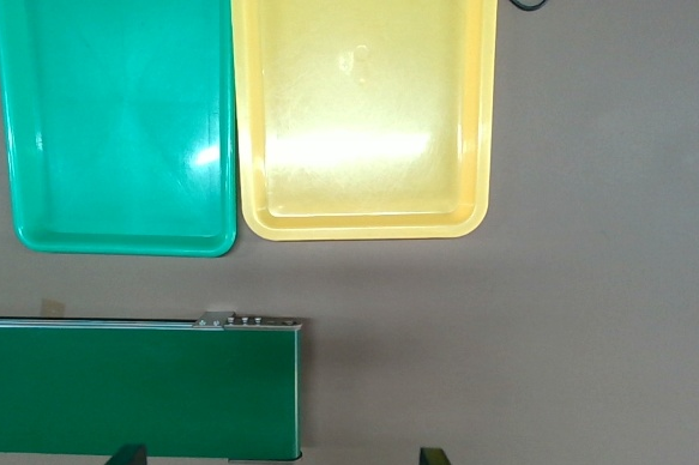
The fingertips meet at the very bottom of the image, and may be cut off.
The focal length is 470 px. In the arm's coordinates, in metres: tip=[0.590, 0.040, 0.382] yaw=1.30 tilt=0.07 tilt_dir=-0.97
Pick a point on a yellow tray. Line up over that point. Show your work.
Yellow tray: at (365, 95)
Going straight down, the gripper lands at: (319, 286)
Error right in the image ≈ 0.052 m
Error up in the image ≈ 0.210 m
Image right, in the arm's axes = (cos(yaw), sin(yaw)) = (cos(1.30), sin(1.30)) = (0.267, 0.964)
Image up, in the arm's axes = (-sin(yaw), cos(yaw)) = (-0.964, 0.267)
Move = error right × image right + error up × image up = 0.052 × (0.267, 0.964) + 0.210 × (-0.964, 0.267) = (-0.189, 0.106) m
New position = tip + move = (0.590, 0.040) + (-0.189, 0.106) = (0.401, 0.146) m
Length of the move = √((-0.189)² + 0.106²) = 0.217 m
Lined up already (within 0.02 m)? 0.217 ≥ 0.02, so no
